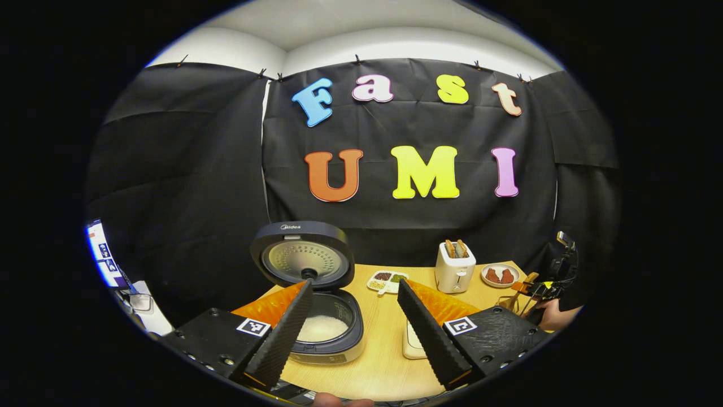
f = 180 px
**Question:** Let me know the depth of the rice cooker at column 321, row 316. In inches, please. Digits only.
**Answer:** 16.9

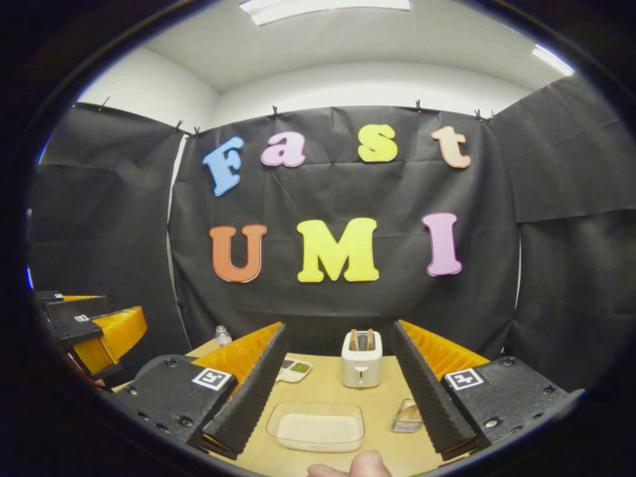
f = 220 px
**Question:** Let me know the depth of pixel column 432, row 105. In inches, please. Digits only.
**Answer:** 38.8

